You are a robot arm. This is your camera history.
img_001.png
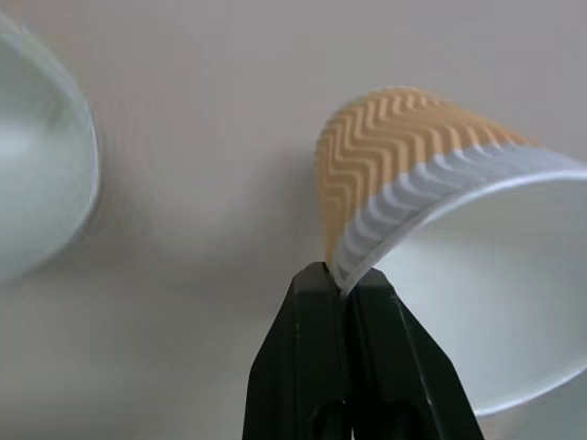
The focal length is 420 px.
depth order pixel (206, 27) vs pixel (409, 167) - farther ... pixel (206, 27)
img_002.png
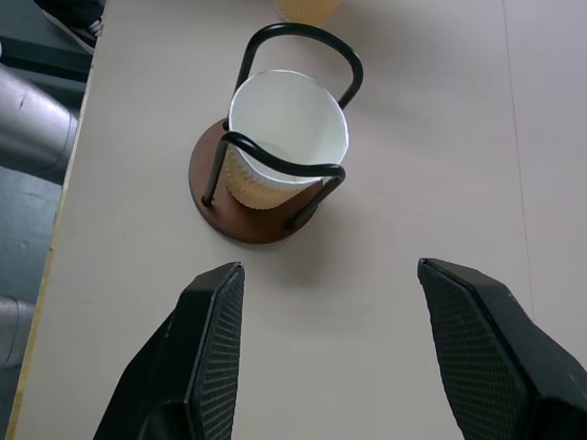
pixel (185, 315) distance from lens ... 7.4 cm
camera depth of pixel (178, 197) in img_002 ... 30.9 cm
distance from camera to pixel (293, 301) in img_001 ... 7.4 cm
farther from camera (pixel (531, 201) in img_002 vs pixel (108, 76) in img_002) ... pixel (531, 201) in img_002
